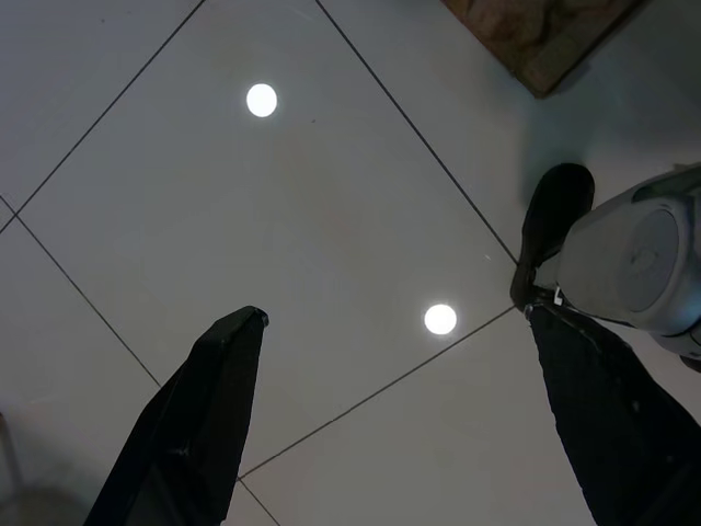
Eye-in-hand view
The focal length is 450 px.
Question: Estimate how far from the lens the spot at pixel (306, 146) is. [inches] Roughly is fine. Answer in JSON.
Answer: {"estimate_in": 24}

Question: If you measured straight from the spot at pixel (310, 106) to the spot at pixel (306, 146) with a ruler, what would you get? [inches] Roughly is fine. Answer in JSON.
Answer: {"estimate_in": 2}

Question: How far into the scene is the spot at pixel (223, 107), counting from the camera? [inches] Roughly is fine. Answer in JSON.
Answer: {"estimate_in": 24}

Question: Tell me how far into the scene the spot at pixel (30, 189) sits, measured from the camera. [inches] Roughly is fine. Answer in JSON.
Answer: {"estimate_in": 28}

Question: How far does the spot at pixel (310, 106) lie from the point of view of this shot? [inches] Roughly is fine. Answer in JSON.
Answer: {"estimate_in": 23}

Question: Of the spot at pixel (550, 390) and the spot at pixel (392, 416), is the latter farther from the camera? Answer in JSON.
Answer: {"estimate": true}

